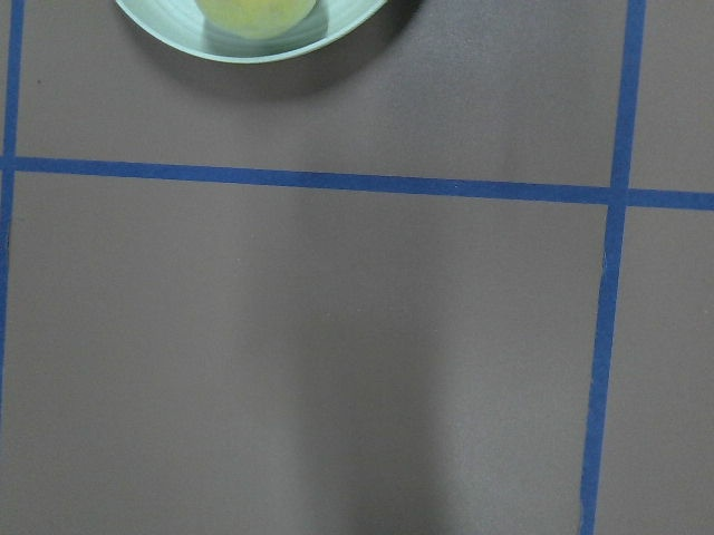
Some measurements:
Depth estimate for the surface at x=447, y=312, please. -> Around 12.6 inches
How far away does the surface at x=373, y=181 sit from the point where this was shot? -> Around 12.8 inches
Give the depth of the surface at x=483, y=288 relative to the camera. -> Around 12.5 inches
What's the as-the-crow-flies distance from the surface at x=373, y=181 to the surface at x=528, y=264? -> Around 4.3 inches
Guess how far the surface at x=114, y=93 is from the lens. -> Around 13.7 inches
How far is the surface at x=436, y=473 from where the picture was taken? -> Around 12.8 inches
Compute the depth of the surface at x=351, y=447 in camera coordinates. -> Around 13.1 inches
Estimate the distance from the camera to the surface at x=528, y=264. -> Around 12.3 inches
